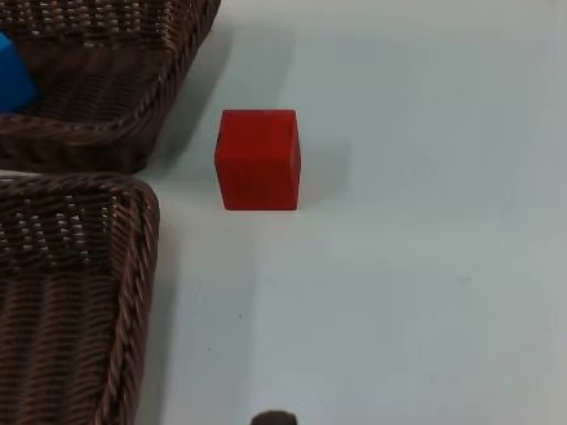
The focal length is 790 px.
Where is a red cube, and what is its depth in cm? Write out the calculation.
Position in the image: (258, 159)
Opposite edges: (257, 110), (257, 209)
Span in pixels = 209 − 110 = 99 px
True span ≈ 6.6 cm
Depth = focal length × true span / span in pixels = 790 × 6.6 / 99 = 52.7 cm
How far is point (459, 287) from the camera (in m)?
0.481
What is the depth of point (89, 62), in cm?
62.1
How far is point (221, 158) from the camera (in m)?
0.497
